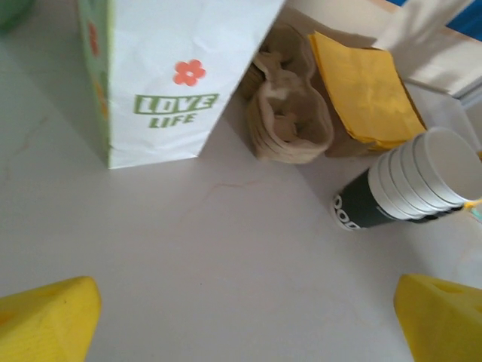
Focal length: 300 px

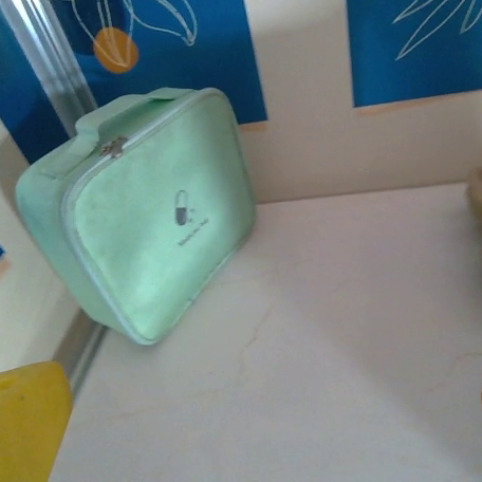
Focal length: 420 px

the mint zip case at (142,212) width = 269 millimetres
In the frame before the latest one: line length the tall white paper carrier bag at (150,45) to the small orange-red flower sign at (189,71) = 41 millimetres
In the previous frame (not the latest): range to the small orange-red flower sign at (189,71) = 231 millimetres
